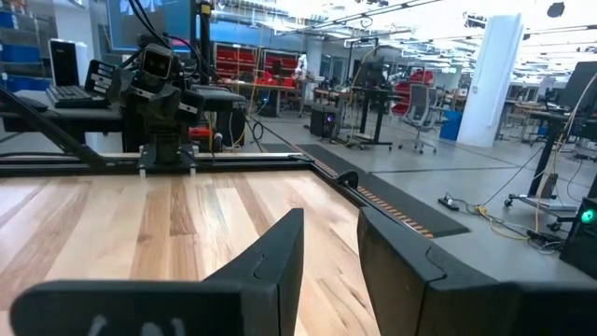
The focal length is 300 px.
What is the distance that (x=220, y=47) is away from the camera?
5.17m

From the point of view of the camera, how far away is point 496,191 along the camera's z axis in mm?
3416

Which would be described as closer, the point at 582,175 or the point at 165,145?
the point at 165,145

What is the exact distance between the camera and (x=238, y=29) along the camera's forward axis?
533.4 cm

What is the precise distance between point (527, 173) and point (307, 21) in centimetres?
440.3

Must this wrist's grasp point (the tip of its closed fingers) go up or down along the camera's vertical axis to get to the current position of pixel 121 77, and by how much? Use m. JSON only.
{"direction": "up", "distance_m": 0.170}

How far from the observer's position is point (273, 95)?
18.934ft

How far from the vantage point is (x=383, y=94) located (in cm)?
470.8

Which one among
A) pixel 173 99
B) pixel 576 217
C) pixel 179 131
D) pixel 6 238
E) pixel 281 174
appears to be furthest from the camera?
pixel 576 217

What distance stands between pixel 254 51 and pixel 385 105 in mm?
2502

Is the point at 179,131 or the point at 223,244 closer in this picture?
the point at 223,244

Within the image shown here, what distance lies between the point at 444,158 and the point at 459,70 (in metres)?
2.19

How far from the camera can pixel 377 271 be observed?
0.08 meters

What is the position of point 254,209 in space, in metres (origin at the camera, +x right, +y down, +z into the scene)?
(-0.089, 0.073, 0.563)

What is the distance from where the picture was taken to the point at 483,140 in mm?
5330

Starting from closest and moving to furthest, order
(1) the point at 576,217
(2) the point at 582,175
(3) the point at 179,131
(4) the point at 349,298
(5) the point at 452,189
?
(4) the point at 349,298, (3) the point at 179,131, (1) the point at 576,217, (5) the point at 452,189, (2) the point at 582,175

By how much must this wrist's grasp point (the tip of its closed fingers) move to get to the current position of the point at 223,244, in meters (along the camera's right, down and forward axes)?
(-0.126, 0.090, 0.333)

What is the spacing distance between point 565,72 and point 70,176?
22.513 ft

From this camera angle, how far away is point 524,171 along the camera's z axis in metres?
4.23

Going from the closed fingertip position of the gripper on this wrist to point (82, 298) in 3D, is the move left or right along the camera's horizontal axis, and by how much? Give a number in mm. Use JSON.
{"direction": "left", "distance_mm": 36}

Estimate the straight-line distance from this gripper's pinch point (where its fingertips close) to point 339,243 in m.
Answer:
0.38

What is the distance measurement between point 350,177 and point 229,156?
33.1cm

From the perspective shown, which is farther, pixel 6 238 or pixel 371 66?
pixel 371 66

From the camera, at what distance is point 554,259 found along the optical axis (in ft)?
6.94

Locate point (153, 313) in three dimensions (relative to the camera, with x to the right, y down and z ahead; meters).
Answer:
(-0.017, 0.016, 0.034)

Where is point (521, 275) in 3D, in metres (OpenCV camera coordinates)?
(1.387, 0.667, 1.887)

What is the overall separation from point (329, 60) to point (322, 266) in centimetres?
576.4
